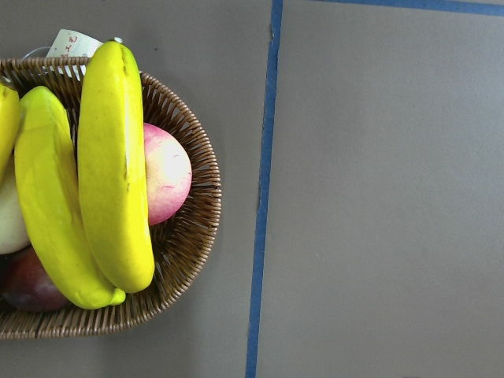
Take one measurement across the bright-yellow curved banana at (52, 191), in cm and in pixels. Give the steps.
Actual size ≈ 16.8 cm
Endpoints: (22, 98), (91, 308)
Apparent size = sqrt((91 - 22)^2 + (308 - 98)^2) = 221 px
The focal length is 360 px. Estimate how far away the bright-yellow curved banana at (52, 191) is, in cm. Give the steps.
Depth = focal length * actual size / apparent size = 360 * 16.8 / 221 = 27.4 cm
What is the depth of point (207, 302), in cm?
34.8
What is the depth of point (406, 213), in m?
0.346
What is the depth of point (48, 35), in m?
0.334
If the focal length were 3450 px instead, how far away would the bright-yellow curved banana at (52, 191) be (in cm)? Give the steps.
Depth = focal length * actual size / apparent size = 3450 * 16.8 / 221 = 262.3 cm
